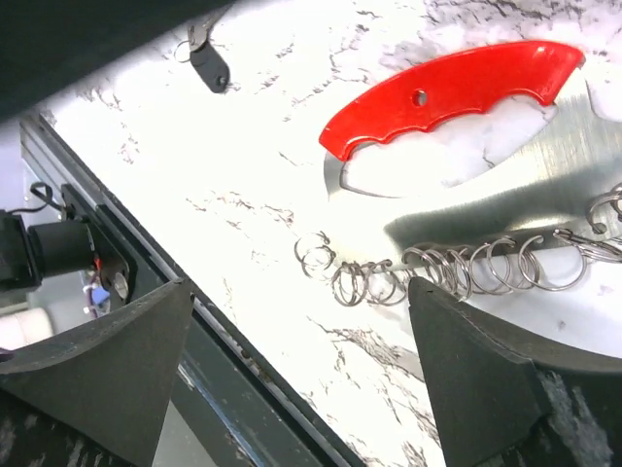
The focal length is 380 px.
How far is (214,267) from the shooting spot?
0.311 metres

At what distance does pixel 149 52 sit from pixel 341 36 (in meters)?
0.202

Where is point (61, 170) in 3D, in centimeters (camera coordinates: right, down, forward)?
(-34.4, -8.8, 51.6)

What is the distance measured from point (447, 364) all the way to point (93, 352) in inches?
3.52

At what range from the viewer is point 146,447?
0.108 m

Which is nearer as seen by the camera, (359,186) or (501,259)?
(501,259)

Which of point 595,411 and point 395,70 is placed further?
point 395,70

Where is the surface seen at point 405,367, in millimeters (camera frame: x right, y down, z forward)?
(50, 71, 207)

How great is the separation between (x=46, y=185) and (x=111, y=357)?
56.1 centimetres

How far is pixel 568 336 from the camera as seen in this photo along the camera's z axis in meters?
0.153

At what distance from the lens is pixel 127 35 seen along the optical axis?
0.066 m

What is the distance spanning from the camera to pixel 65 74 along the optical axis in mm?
65

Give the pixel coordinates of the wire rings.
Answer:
(437, 272)

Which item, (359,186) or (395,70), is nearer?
(395,70)

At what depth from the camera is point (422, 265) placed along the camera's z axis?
18.9 centimetres

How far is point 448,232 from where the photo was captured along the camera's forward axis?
0.581 ft

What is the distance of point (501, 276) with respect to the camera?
165mm

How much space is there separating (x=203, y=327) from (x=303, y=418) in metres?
0.123
